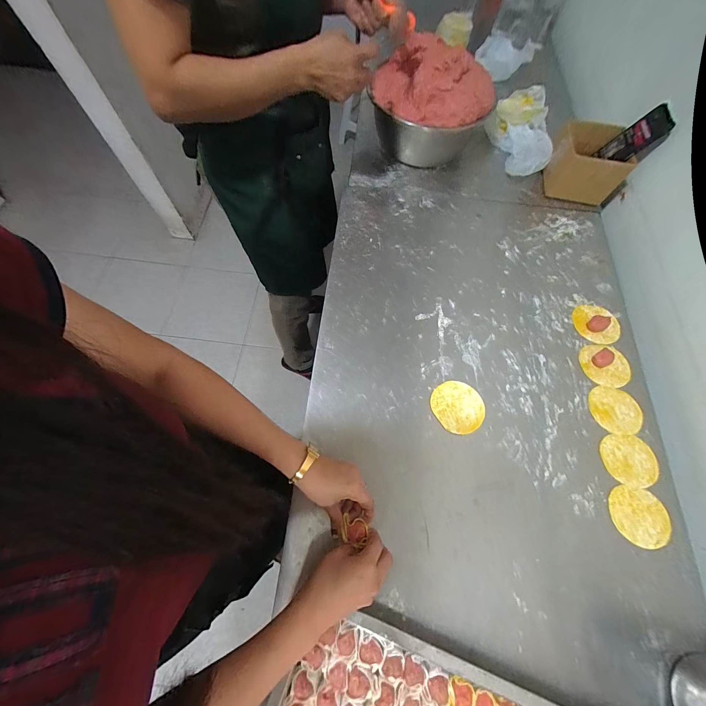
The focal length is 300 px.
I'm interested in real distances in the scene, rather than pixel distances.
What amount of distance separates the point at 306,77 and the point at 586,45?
2.465 feet

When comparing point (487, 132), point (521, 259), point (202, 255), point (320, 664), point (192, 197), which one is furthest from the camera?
point (202, 255)

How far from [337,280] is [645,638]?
710 mm

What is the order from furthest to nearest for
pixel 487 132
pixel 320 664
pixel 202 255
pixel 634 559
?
pixel 202 255
pixel 487 132
pixel 634 559
pixel 320 664

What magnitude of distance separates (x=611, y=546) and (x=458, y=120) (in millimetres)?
787

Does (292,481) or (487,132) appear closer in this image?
(292,481)

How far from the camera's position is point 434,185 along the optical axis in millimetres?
687

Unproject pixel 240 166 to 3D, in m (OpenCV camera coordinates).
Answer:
(-0.260, -0.432, 0.700)

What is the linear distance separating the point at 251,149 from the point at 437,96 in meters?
0.385

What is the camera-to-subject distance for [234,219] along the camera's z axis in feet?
2.465

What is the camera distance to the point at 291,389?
1261 millimetres

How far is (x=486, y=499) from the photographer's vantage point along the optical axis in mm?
464

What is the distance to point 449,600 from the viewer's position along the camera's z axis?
41.8 centimetres

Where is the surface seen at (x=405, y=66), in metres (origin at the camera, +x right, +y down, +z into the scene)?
(0.100, -0.550, 0.580)

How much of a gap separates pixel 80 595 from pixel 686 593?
71.1 cm

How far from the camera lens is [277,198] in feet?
2.203

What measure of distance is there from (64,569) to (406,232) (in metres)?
0.672

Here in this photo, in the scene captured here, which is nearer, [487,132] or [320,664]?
[320,664]

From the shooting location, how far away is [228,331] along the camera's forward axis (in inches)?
55.46

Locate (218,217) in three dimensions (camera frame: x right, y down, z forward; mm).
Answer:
(-642, -647, 1448)

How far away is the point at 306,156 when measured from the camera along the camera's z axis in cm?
65.6

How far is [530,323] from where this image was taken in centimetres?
58.6

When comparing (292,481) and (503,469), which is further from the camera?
(503,469)
